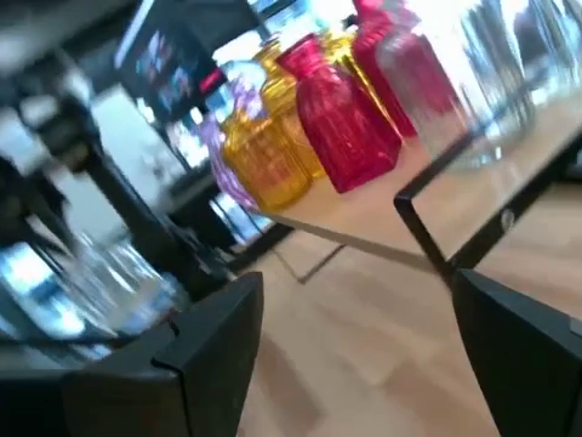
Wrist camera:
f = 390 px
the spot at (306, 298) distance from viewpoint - 53cm
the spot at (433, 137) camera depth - 22cm
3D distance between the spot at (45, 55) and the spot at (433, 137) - 372cm
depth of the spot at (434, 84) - 20cm
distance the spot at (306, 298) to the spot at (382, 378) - 21cm
